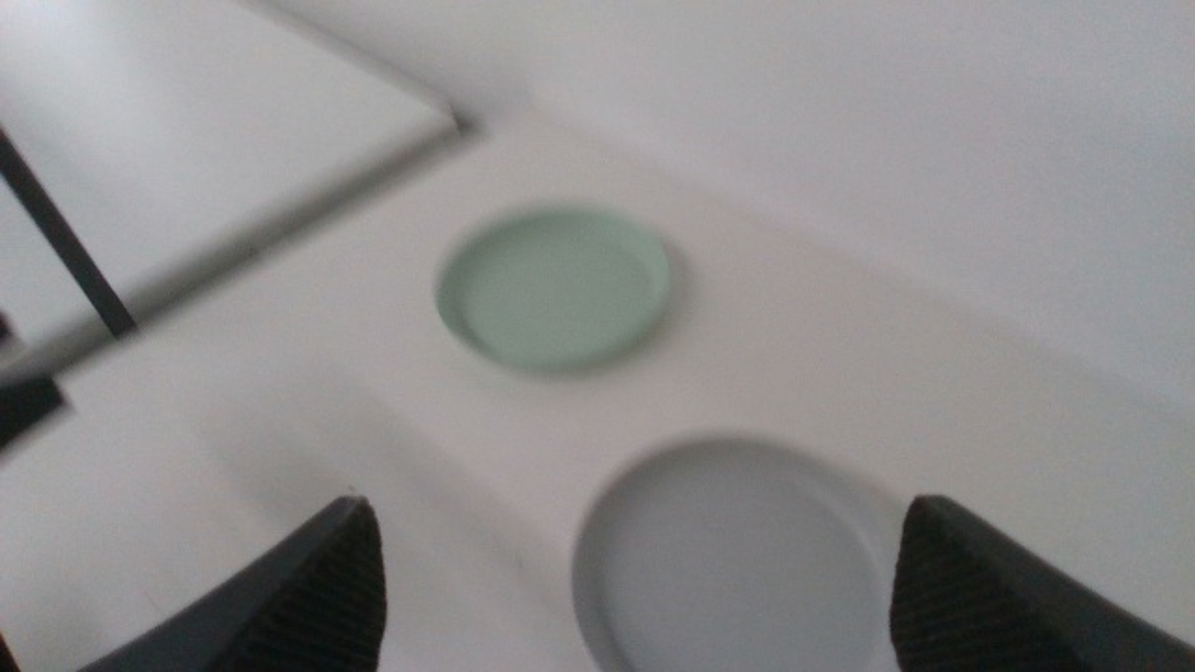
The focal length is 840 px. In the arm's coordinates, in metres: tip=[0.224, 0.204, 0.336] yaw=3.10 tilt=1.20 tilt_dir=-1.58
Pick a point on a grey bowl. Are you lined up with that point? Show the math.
Grey bowl: pixel (738, 560)
Where the gripper would land if it went straight down: below the picture
Gap right in the picture ≈ 0.051 m
Gap up in the picture ≈ 0.213 m
Picture right, in the arm's axes = (cos(yaw), sin(yaw)) = (cos(3.10), sin(3.10)) = (-0.999, 0.042)
Picture up, in the arm's axes = (-sin(yaw), cos(yaw)) = (-0.042, -0.999)
Move = gap right × picture right + gap up × picture up = 0.051 × (-0.999, 0.042) + 0.213 × (-0.042, -0.999) = (-0.060, -0.211) m
New position = tip + move = (0.224, 0.204) + (-0.060, -0.211) = (0.164, -0.007) m
Distance to move = √((-0.060)² + (-0.211)²) = 0.219 m
Lined up (within 0.02 m)? 0.219 ≥ 0.02, so no
